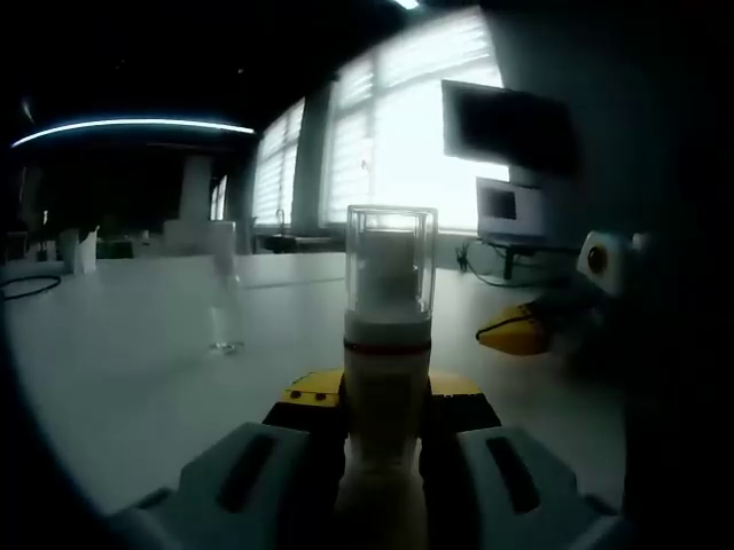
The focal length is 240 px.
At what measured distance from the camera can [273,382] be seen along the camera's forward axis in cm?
16.9

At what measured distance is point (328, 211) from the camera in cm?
227.6

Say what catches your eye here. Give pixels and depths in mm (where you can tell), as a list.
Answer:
- pump bottle (387, 390): 81 mm
- white table (127, 378)

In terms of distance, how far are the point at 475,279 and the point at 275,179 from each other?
3163 mm

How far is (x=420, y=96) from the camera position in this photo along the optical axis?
4.978 feet

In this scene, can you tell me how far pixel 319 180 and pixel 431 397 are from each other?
2539mm

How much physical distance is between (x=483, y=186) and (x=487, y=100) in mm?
403

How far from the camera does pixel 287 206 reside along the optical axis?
285.5cm

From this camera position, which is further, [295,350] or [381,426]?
[295,350]

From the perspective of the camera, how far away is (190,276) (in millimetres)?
480

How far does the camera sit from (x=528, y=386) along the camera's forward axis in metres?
0.162

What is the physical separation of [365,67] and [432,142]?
1.383 m

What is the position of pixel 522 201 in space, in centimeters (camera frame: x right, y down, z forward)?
(62.8, -29.2, 87.4)

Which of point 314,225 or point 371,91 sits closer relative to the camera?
point 371,91

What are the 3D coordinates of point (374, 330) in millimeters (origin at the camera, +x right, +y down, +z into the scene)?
(0, 20, 80)

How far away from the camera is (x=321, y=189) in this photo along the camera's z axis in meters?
2.332

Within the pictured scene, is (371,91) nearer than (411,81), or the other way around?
(411,81)

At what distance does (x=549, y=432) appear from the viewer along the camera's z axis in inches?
4.04
